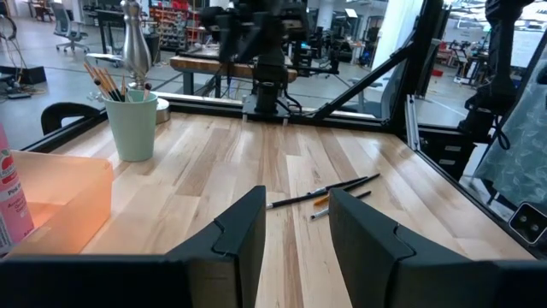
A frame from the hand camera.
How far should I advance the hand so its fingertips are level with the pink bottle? ~0.127 m
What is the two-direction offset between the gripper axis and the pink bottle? 0.256 m to the left / 0.088 m down
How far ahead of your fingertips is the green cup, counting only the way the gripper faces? ~0.334 m
